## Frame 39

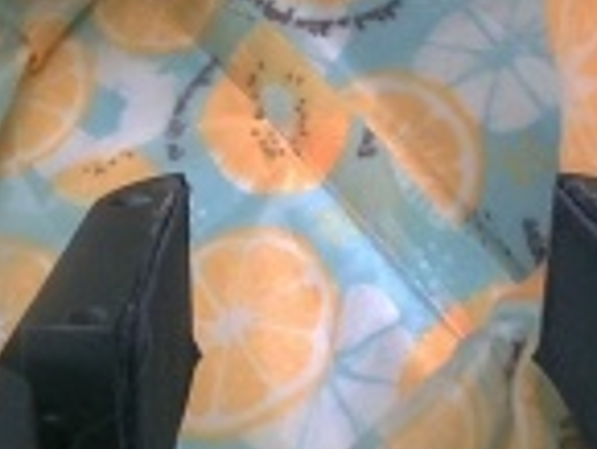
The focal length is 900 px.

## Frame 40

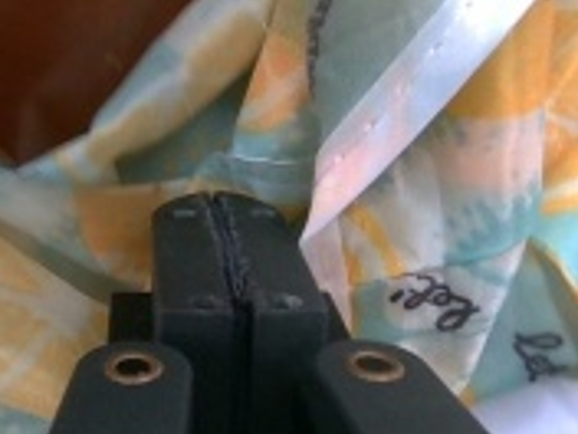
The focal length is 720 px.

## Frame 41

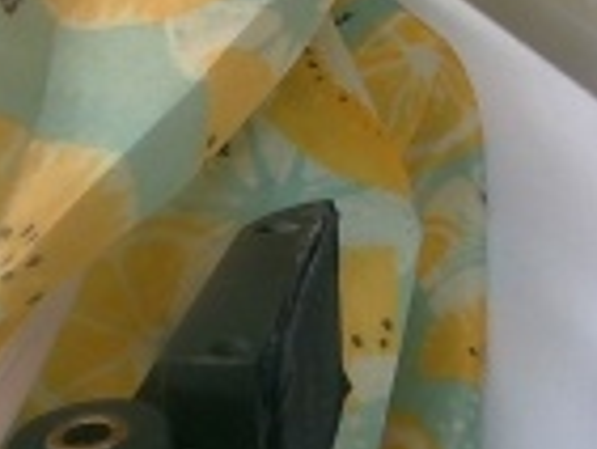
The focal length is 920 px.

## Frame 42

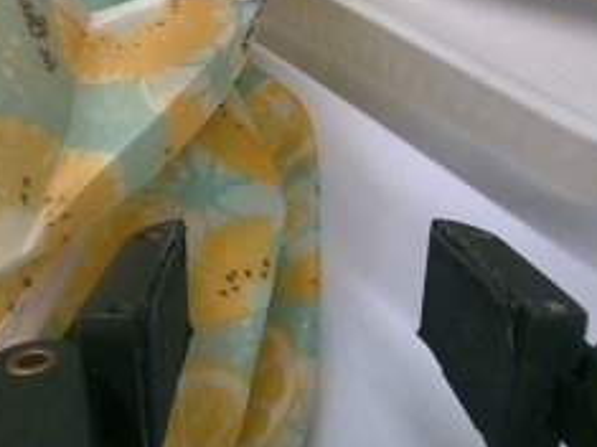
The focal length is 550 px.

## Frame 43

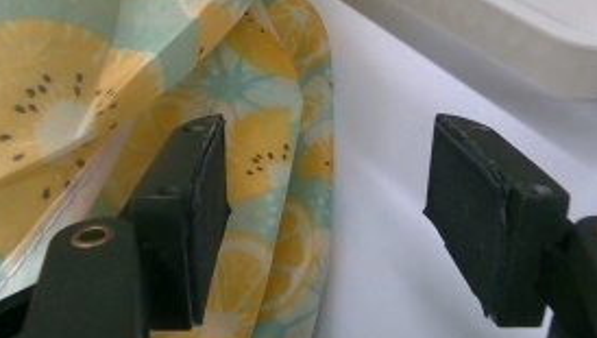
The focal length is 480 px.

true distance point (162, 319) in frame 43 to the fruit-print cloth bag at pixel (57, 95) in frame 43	0.05 m.
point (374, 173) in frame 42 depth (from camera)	0.18 m.
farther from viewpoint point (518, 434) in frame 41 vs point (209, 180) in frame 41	Point (518, 434) in frame 41.
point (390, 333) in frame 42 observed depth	0.16 m.
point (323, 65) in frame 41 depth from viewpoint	0.14 m.
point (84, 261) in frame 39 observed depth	0.09 m.
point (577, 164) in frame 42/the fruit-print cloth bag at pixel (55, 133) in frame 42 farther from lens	Point (577, 164) in frame 42.
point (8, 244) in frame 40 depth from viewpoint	0.12 m.
